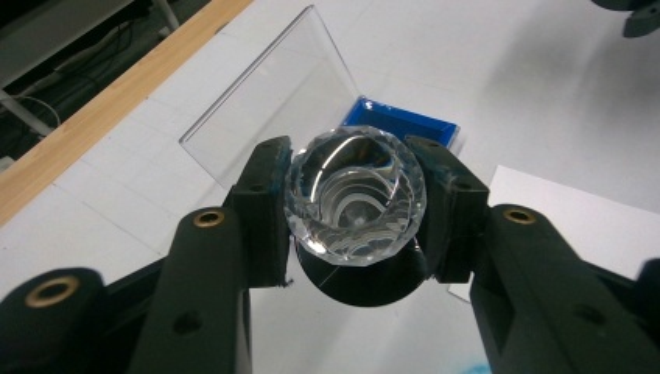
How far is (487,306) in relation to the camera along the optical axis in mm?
76

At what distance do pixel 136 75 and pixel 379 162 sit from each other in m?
0.433

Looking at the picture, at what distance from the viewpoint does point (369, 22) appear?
1.223 ft

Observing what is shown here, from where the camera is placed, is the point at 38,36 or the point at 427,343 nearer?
the point at 427,343

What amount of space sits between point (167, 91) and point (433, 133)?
11.00 inches

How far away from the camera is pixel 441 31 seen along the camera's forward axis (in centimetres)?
34.5

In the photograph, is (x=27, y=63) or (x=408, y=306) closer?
(x=408, y=306)

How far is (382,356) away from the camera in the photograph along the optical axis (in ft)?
0.639

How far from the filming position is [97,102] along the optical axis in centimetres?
40.0

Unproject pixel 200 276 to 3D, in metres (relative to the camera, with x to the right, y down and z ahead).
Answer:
(-0.024, 0.016, 0.061)

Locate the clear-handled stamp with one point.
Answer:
[355, 195]

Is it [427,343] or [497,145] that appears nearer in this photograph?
[427,343]

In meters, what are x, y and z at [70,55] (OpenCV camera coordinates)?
(-1.256, -0.639, 1.620)

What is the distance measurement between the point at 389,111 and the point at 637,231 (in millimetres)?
182

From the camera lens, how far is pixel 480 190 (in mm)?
79

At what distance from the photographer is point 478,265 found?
0.082 m

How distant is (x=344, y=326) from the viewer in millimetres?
206

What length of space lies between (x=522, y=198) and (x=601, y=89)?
5.19 inches
